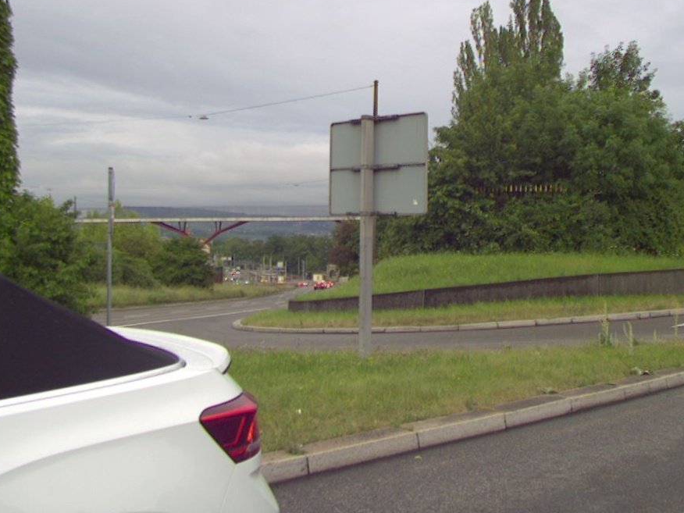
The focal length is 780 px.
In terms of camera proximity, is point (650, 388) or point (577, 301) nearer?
point (650, 388)

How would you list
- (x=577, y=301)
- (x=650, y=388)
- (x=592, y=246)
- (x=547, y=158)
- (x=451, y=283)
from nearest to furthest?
(x=650, y=388), (x=577, y=301), (x=451, y=283), (x=592, y=246), (x=547, y=158)

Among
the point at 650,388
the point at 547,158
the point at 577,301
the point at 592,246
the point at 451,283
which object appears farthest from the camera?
the point at 547,158

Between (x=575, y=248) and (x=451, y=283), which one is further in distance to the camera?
(x=575, y=248)

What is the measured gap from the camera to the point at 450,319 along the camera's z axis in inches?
838

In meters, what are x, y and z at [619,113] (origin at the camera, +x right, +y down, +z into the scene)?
(11.01, -5.46, 30.97)

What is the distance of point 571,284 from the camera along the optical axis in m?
23.3

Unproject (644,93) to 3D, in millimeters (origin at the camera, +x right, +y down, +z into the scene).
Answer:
(13280, -6872, 34312)

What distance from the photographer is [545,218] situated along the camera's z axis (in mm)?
30807

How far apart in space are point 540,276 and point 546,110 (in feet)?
39.1

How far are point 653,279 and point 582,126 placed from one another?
359 inches

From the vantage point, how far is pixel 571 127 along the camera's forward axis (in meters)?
31.3

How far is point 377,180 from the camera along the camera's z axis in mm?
12402

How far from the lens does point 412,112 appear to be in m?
11.9

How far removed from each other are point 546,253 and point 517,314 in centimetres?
901

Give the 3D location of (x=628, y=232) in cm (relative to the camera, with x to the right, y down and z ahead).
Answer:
(1125, -92, 3078)

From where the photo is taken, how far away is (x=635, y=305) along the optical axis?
847 inches

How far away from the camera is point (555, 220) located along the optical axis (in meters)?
31.0

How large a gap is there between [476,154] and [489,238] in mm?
3654

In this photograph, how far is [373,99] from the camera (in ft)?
134

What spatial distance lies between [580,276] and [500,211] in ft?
30.7

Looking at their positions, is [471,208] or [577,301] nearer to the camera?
[577,301]

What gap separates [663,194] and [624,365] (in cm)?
2368
